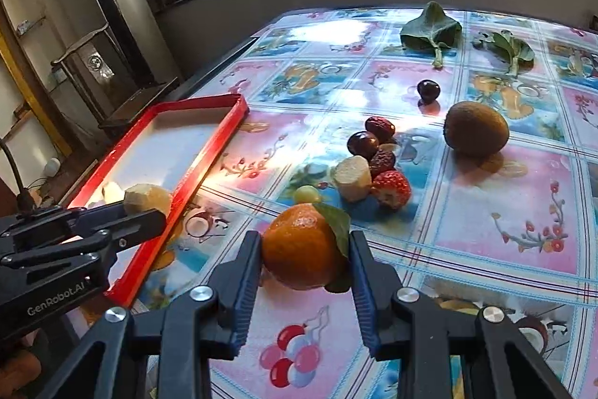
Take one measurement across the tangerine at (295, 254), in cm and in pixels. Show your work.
Real span ≈ 3.0 cm
Edges: (269, 272), (332, 230)
Apparent span = sqrt((332 - 269)^2 + (272 - 230)^2) = 76 px
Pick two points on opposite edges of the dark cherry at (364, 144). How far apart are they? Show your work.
Real span ≈ 2.8 cm
Edges: (348, 138), (377, 149)
Apparent span = sqrt((377 - 348)^2 + (149 - 138)^2) = 31 px
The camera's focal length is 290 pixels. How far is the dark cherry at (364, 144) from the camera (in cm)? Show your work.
Depth = focal length * real span / apparent span = 290 * 2.8 / 31 = 26.2 cm
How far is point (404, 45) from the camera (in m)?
0.423
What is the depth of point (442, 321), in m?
0.062
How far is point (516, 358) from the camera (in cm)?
4.6
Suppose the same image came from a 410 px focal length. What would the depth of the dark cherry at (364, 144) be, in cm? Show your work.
Depth = focal length * real span / apparent span = 410 * 2.8 / 31 = 37.0 cm
